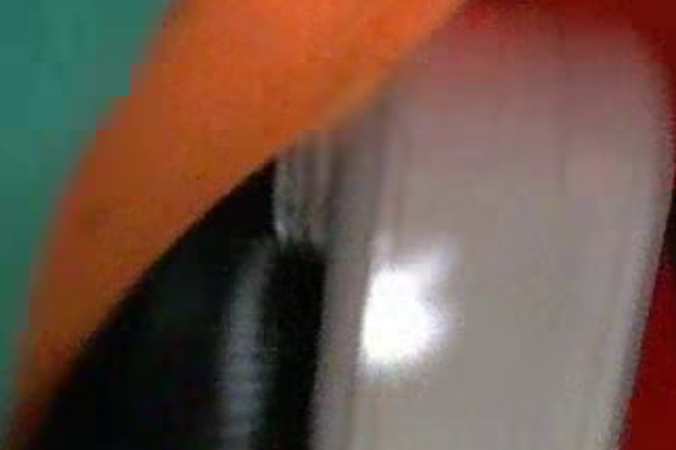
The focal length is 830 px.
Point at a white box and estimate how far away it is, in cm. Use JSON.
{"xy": [474, 352], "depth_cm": 6.7}
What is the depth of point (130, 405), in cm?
5.9
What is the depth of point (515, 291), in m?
0.066
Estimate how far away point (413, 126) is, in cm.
6.4
